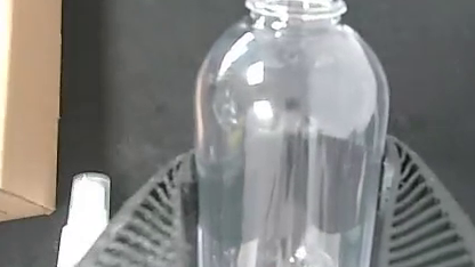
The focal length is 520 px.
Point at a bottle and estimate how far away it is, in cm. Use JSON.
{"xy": [292, 89], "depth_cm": 10.2}
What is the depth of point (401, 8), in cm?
29.2
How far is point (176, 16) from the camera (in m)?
0.300
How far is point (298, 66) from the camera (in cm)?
10.3
